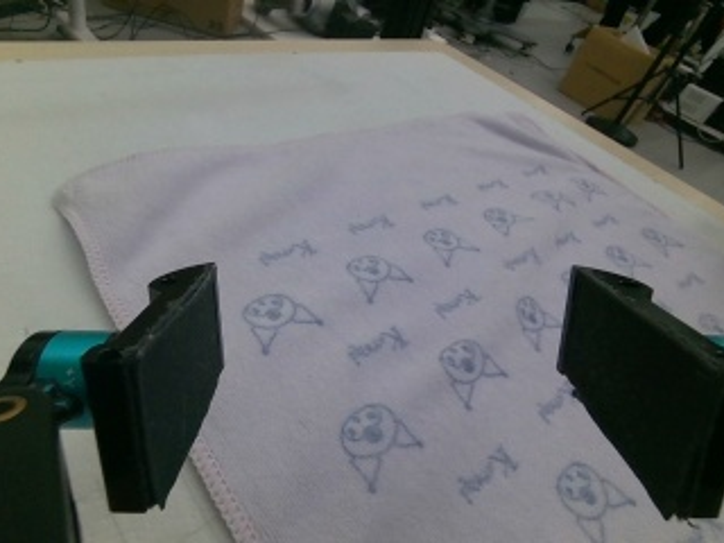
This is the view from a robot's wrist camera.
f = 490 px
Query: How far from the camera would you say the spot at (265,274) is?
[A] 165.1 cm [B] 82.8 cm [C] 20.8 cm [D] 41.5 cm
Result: [C] 20.8 cm
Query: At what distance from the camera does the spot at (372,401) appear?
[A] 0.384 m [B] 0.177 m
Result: [B] 0.177 m
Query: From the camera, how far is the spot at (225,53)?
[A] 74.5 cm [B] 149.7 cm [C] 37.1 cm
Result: [C] 37.1 cm
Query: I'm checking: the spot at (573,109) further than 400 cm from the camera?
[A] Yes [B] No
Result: [B] No
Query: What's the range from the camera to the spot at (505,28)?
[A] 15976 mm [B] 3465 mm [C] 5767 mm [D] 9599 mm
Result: [B] 3465 mm
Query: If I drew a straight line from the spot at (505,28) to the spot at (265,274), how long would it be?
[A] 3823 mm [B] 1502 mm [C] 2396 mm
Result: [A] 3823 mm
